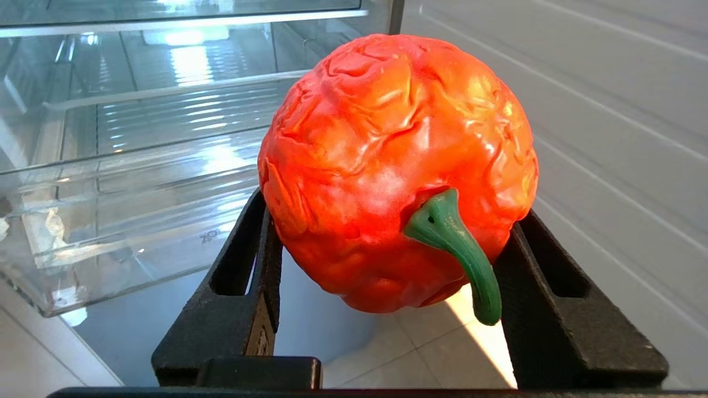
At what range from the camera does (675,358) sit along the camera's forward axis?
340 millimetres

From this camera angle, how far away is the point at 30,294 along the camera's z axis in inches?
12.02

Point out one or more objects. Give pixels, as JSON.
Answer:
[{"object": "fridge drawer", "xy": [138, 221]}]

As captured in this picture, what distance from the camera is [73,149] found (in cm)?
46.7

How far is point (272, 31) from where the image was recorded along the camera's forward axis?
588 millimetres

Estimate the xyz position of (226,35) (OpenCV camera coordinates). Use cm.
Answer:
(-20.6, -26.1, 56.0)

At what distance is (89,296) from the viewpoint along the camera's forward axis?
351mm

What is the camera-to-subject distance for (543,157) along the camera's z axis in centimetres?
38.6

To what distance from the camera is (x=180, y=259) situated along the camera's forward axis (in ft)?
1.275

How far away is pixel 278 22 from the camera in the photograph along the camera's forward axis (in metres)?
0.582
